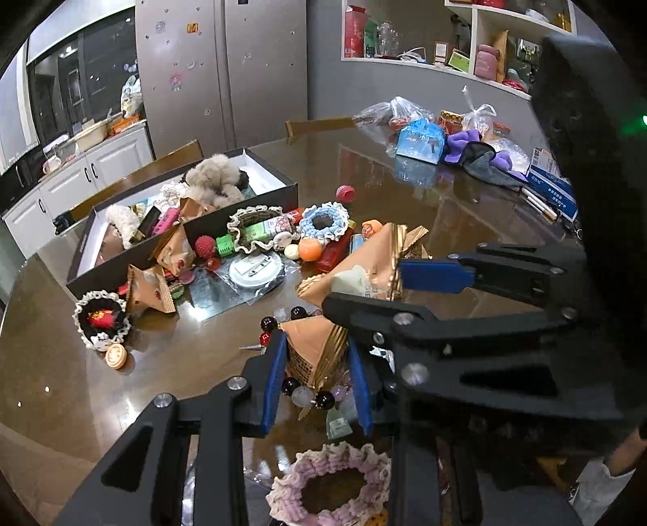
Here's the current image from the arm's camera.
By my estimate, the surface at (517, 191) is 0.428 m from the camera.
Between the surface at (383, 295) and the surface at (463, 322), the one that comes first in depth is the surface at (463, 322).
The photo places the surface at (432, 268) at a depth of 0.125 m.
